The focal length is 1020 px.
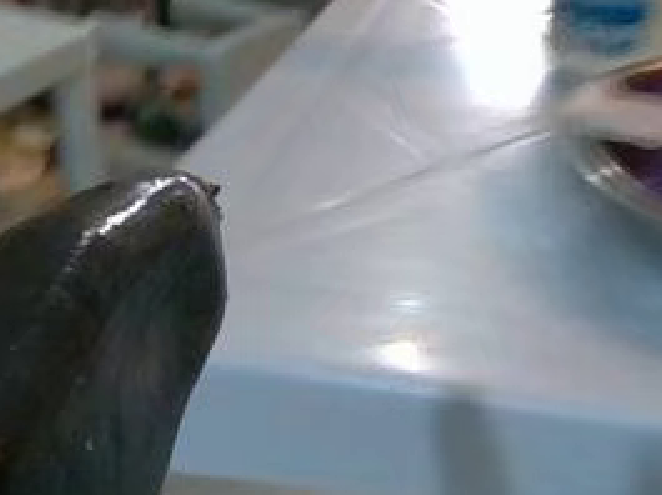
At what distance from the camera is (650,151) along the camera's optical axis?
31.7 centimetres

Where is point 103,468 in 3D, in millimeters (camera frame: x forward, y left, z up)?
(76, 16, -15)

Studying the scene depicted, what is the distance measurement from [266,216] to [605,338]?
0.412ft

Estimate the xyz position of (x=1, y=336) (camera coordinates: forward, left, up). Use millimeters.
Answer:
(70, 21, -6)

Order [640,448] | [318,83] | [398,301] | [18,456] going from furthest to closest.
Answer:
[318,83], [398,301], [640,448], [18,456]

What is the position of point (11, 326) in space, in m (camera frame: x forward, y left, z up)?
(0.071, 0.021, -0.005)

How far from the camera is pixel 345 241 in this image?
0.333m

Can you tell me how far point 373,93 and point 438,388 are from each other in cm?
20.5

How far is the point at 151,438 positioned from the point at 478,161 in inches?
12.08

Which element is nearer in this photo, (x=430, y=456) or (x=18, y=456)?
(x=18, y=456)

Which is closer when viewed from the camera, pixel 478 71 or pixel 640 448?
pixel 640 448

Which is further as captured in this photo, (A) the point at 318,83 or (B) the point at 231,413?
(A) the point at 318,83

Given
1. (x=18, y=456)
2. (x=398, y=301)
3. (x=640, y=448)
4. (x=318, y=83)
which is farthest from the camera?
(x=318, y=83)

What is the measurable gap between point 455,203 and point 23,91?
2.934 feet

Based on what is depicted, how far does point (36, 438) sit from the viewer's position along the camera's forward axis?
0.065 meters

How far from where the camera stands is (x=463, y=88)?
1.459ft

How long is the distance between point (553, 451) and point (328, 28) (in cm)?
31.8

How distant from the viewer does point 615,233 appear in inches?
12.84

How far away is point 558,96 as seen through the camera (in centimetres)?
43.4

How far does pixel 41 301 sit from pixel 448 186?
0.299 meters

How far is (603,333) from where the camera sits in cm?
28.3

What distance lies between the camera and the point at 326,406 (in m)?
0.270

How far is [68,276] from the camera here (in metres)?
0.076
